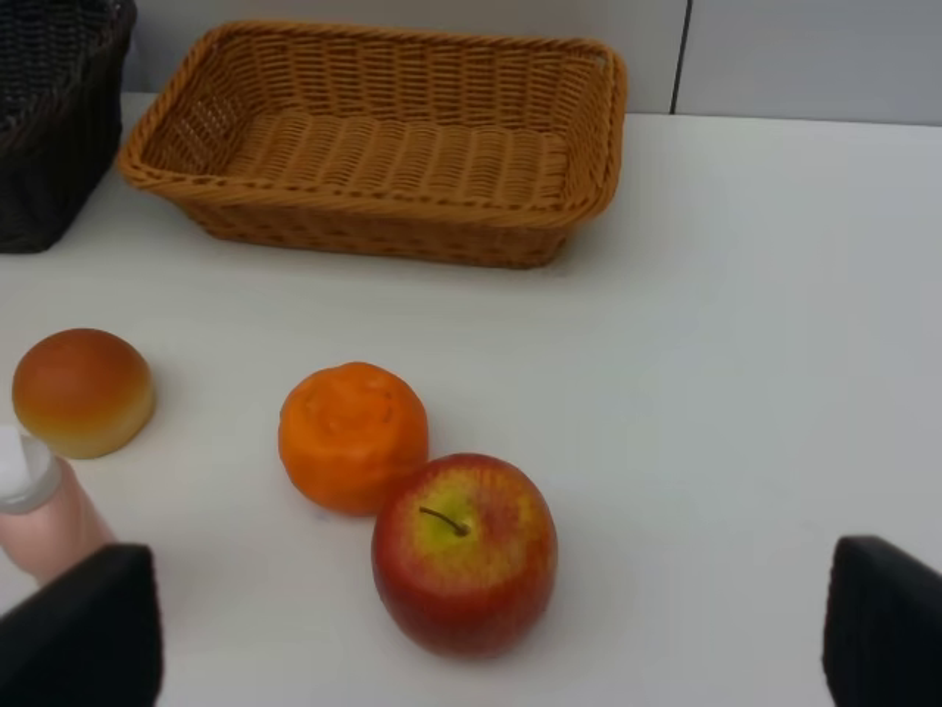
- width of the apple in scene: 7cm
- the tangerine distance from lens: 40cm
